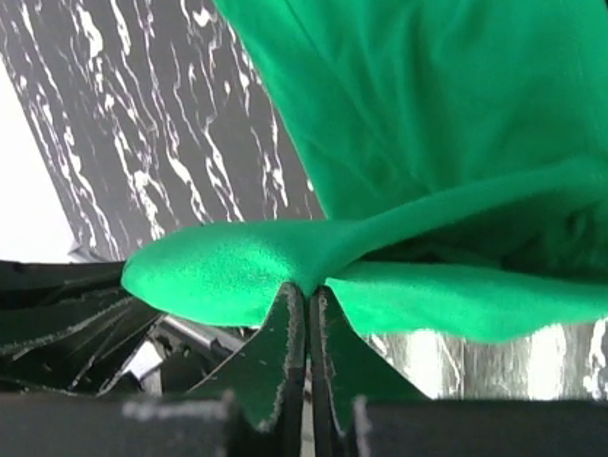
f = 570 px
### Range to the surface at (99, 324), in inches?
10.5 in.

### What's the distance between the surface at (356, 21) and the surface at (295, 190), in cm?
14.6 cm.

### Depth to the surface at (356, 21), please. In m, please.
0.276 m.

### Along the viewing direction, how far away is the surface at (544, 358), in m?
0.314 m.

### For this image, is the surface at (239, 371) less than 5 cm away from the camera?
Nope.

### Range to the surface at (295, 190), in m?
0.398 m.

